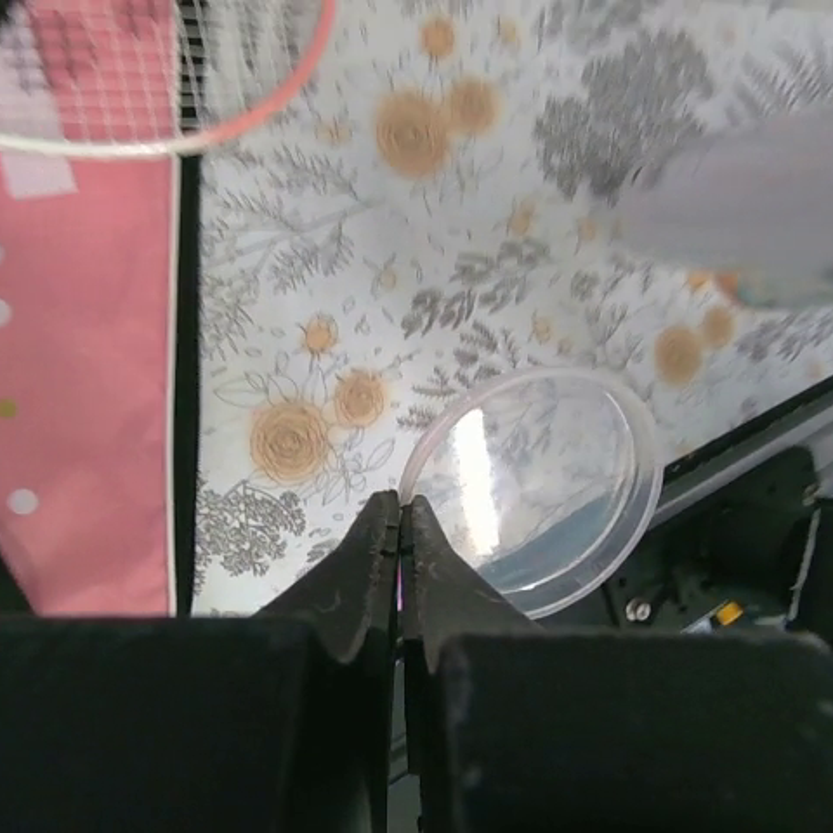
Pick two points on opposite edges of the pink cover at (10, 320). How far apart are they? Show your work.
Real span ≈ 16.4 cm
Opposite edges: (8, 561), (13, 155)
Apparent span = √((13 - 8)² + (561 - 155)²) = 406 px
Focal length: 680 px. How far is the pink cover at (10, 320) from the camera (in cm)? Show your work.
Depth = focal length × real span / apparent span = 680 × 16.4 / 406 = 27.5 cm
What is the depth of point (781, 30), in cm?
46.3
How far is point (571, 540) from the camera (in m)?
0.175
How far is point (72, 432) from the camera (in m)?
0.282
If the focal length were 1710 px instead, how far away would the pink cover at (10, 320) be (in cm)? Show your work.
Depth = focal length × real span / apparent span = 1710 × 16.4 / 406 = 69.1 cm
